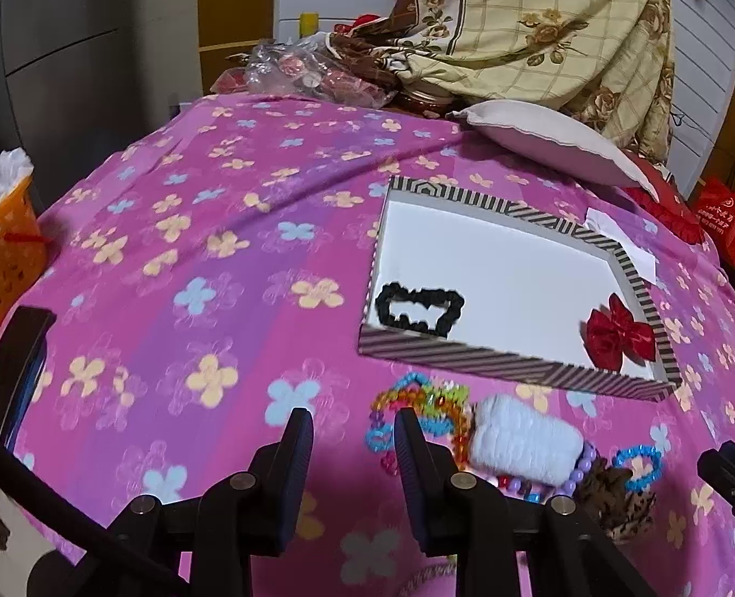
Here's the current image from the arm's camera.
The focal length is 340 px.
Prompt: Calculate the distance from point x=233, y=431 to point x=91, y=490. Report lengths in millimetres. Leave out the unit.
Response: 122

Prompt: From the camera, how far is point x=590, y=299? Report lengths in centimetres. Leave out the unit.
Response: 32.5

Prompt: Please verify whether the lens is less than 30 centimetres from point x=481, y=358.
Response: Yes

